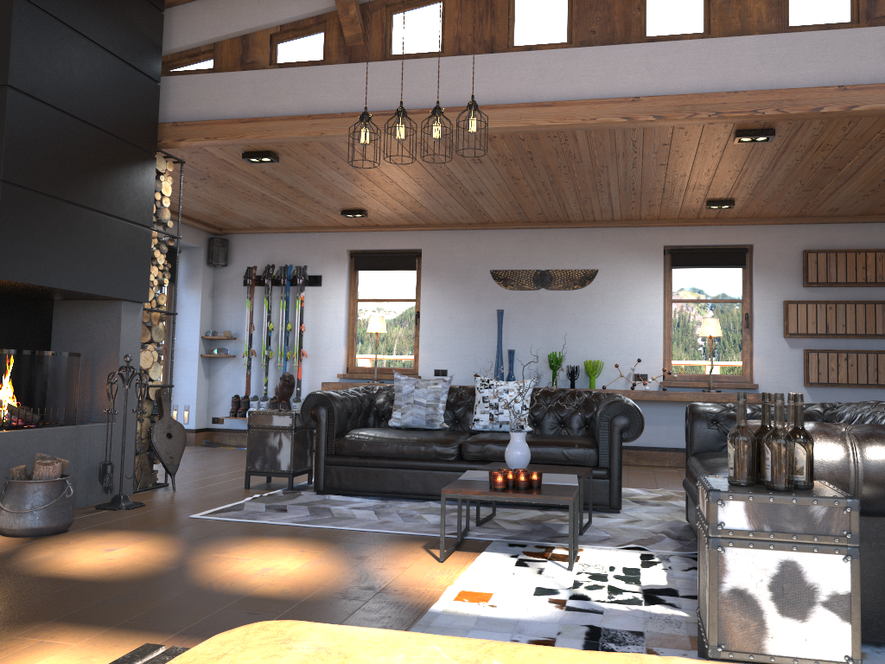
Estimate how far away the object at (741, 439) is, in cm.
237.0
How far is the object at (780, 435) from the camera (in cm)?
228.6
